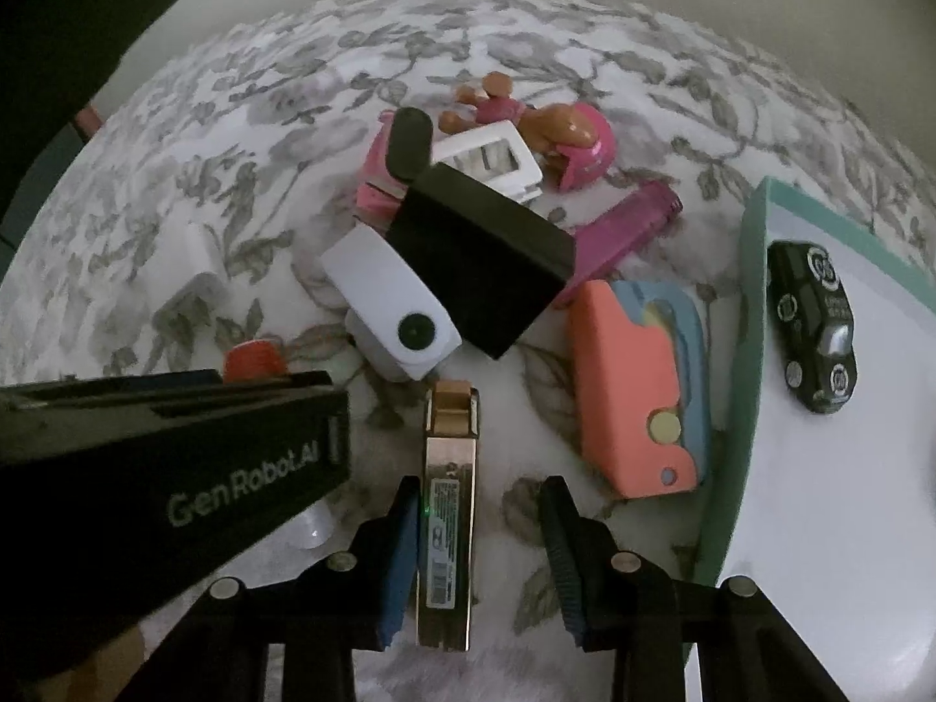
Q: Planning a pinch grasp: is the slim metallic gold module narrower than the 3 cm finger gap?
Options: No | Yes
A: Yes
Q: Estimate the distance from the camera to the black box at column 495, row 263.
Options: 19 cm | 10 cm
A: 10 cm
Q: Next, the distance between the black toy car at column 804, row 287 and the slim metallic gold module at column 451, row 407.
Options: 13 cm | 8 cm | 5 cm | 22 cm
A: 13 cm
